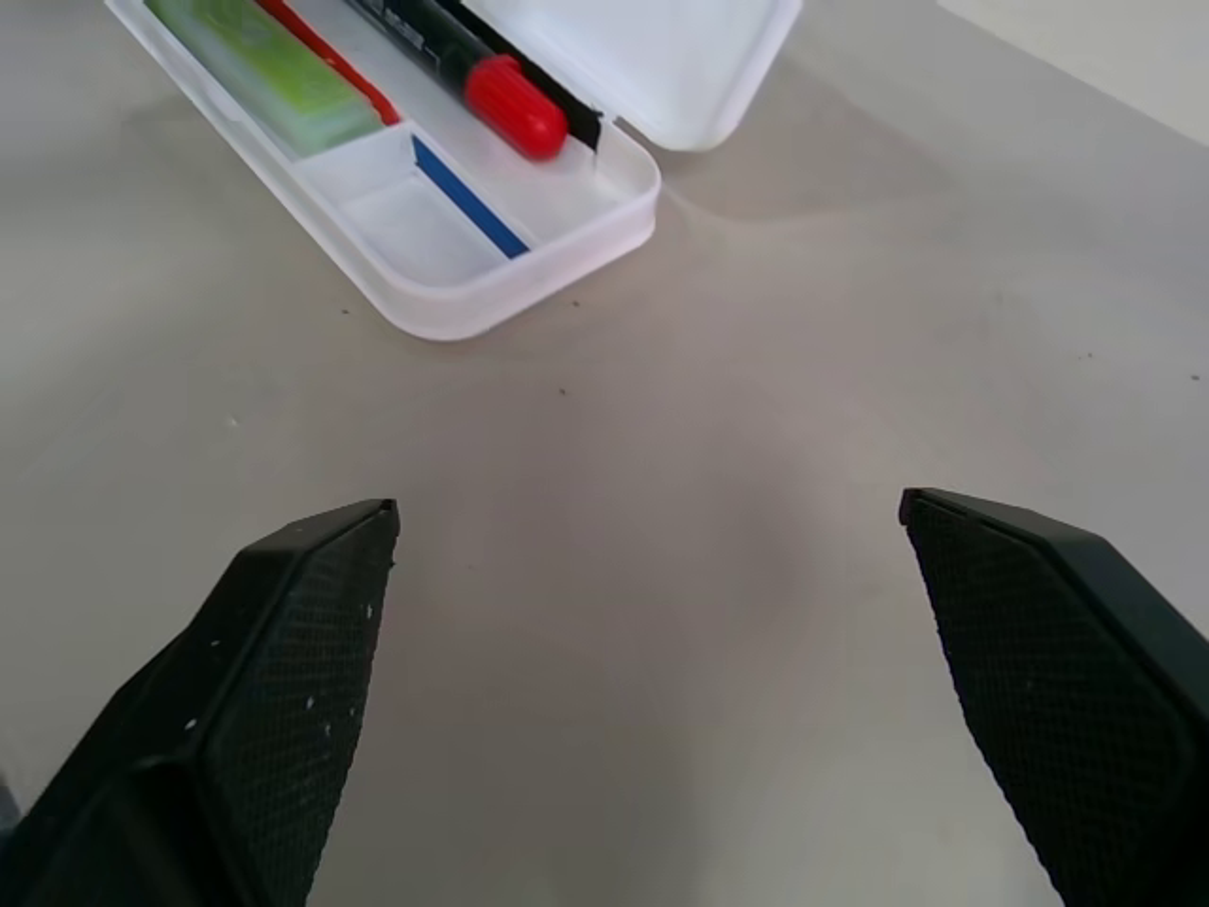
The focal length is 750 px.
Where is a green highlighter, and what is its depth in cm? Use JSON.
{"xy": [265, 67], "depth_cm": 20.7}
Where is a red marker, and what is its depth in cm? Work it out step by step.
Pixel: (495, 85)
Opposite edges: (448, 86), (484, 45)
Span in the image = √((484 - 448)² + (86 - 45)²) = 55 px
Real span ≈ 1.6 cm
Depth = focal length · real span / span in the image = 750 · 1.6 / 55 = 21.8 cm
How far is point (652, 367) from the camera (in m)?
0.188
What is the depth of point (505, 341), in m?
0.188
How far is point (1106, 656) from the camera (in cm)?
6.3
